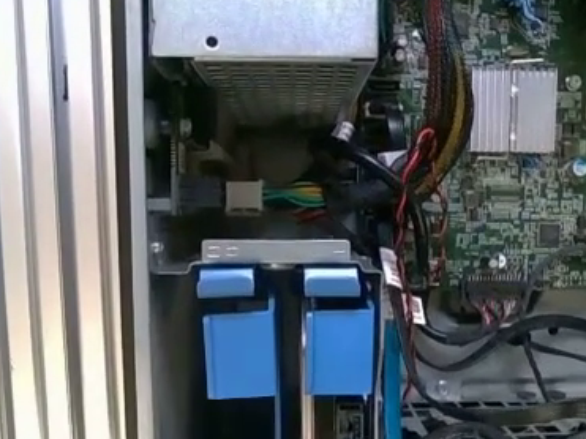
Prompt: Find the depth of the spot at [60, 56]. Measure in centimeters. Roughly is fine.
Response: 34 centimeters.

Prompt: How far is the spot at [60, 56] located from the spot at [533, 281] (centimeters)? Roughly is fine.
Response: 27 centimeters.

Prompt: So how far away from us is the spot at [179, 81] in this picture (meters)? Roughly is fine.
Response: 0.20 meters.

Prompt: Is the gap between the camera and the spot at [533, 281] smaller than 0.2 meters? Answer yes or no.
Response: No.

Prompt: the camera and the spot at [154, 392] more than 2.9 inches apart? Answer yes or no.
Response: Yes.

